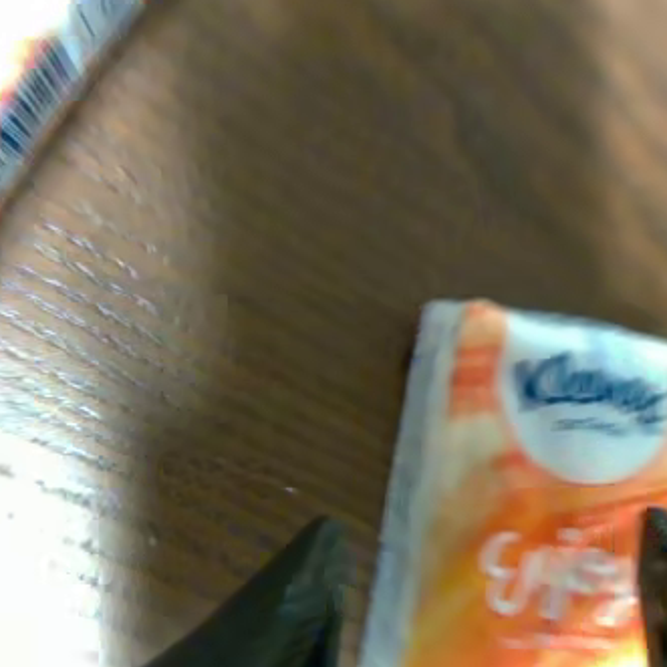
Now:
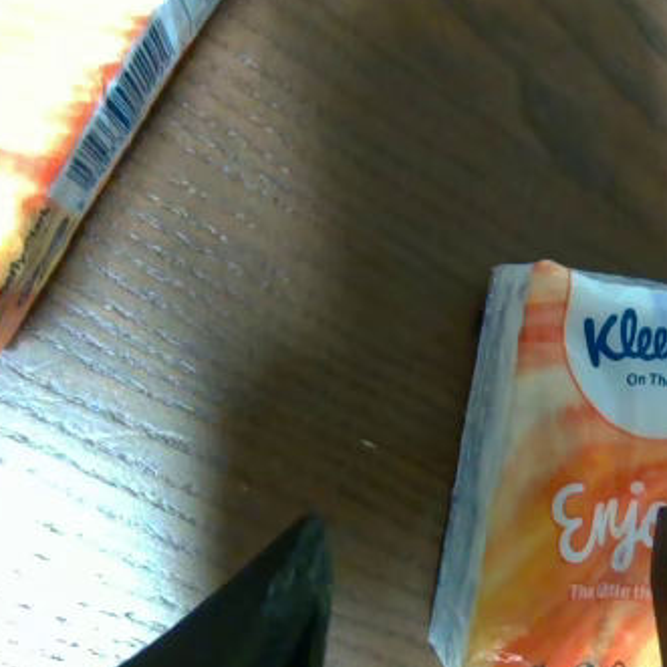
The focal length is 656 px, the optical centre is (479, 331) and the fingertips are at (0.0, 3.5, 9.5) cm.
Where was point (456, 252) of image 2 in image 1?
[385, 285]
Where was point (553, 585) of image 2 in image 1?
[483, 637]
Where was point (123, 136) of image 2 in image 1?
[16, 163]
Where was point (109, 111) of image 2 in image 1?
out of view
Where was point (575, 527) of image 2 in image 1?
[505, 577]
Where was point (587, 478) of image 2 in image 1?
[518, 526]
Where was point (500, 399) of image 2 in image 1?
[431, 443]
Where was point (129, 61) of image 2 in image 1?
[23, 85]
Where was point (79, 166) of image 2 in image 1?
out of view
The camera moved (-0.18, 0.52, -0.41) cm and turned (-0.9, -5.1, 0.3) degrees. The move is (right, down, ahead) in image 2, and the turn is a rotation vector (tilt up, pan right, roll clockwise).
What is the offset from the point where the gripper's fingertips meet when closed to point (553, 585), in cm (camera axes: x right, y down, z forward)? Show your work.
In image 1: (483, 637)
Lens distortion: small
With the camera's turn undone = (483, 637) rotated by (0.9, 5.1, -0.3) degrees = (543, 626)
Shift in y = 626 − 585 = 41 px
Pixels from centre = 626 − 331 = 295 px
Depth = (focal length × move down − pixels from centre × move ahead) / shift = (656 × 0.52 − 295 × (-0.41)) / 41 = (341.12 − (-120.95)) / 41 = 462.07 / 41 = 11.3 cm
Right of the camera = (x − centre x) × depth / focal length = (553 − 479) × 11.3 / 656 = 1.3 cm
Down from the camera = (y − centre y) × depth / focal length = (585 − 331) × 11.3 / 656 = 4.4 cm
Offset = (right, down, depth) − fingertips = (1.3, 4.4, 11.3) − (0.0, 3.5, 9.5) = (1.3, 0.9, 1.8) cm
Between the fingers? maybe
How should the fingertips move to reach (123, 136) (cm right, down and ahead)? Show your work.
In image 1: (16, 163)
Lens distortion: small
With the camera's turn undone = (16, 163) rotated by (0.9, 5.1, -0.3) degrees = (96, 164)
Shift in y = 164 − 136 = 28 px
Pixels from centre = 164 − 331 = -167 px
Depth = (focal length × move down − pixels from centre × move ahead) / shift = (656 × 0.52 − (-167) × (-0.41)) / 28 = (341.12 − 68.47) / 28 = 272.65 / 28 = 9.7 cm
Right of the camera = (x − centre x) × depth / focal length = (123 − 479) × 9.7 / 656 = -5.3 cm
Down from the camera = (y − centre y) × depth / focal length = (136 − 331) × 9.7 / 656 = -2.9 cm
Offset = (right, down, depth) − fingertips = (-5.3, -2.9, 9.7) − (0.0, 3.5, 9.5) = (-5.3, -6.4, 0.2) cm
Between the fingers? no
